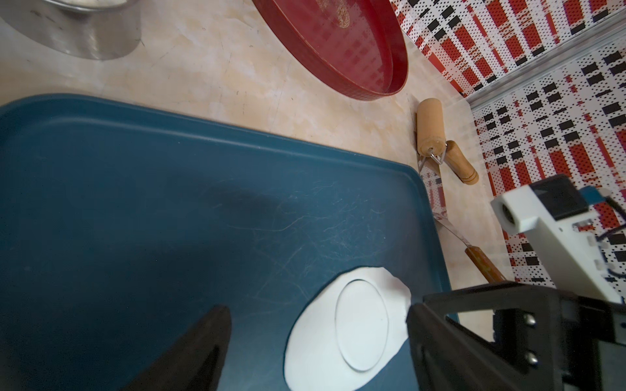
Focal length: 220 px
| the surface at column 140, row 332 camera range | 109 mm |
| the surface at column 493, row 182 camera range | 617 mm |
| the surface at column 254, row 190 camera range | 165 mm |
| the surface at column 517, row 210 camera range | 177 mm |
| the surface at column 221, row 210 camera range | 147 mm |
